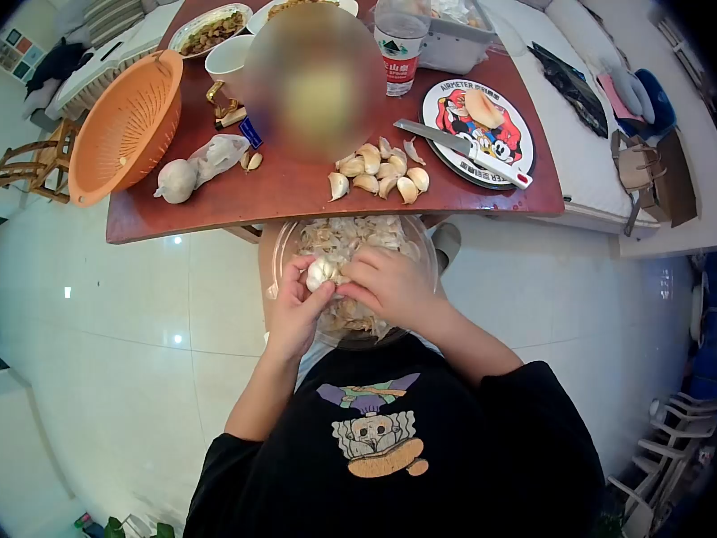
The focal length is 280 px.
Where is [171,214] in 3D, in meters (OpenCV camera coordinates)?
(-0.266, -0.082, 0.323)

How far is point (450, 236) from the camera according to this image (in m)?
0.94

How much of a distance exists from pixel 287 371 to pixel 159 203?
12.15 inches

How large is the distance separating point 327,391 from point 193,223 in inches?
11.13

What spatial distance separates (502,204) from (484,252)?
71.6cm

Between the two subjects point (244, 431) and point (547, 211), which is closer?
point (244, 431)

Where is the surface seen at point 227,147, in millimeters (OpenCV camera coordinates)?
(-159, -152, 287)

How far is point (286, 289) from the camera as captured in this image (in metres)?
0.33

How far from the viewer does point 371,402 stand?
0.858 ft

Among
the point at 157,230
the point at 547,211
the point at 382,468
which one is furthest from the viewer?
the point at 547,211

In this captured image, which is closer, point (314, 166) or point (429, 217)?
point (314, 166)

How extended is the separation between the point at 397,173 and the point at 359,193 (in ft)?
0.18

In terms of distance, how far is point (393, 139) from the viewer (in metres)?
0.34

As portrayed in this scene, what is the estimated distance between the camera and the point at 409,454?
7.50 inches

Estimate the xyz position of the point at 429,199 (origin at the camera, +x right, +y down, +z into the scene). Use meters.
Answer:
(0.093, -0.090, 0.342)

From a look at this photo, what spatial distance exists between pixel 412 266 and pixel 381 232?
10.4 cm

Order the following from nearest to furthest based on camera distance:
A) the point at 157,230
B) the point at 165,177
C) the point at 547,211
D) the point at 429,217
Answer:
1. the point at 165,177
2. the point at 157,230
3. the point at 547,211
4. the point at 429,217

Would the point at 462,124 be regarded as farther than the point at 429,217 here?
No

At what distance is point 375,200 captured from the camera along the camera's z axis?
0.34 m

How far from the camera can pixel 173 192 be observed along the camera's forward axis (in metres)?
0.29

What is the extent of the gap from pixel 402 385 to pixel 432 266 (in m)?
0.18

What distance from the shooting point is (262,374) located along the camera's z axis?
310mm

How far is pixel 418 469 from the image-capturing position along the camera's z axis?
174mm
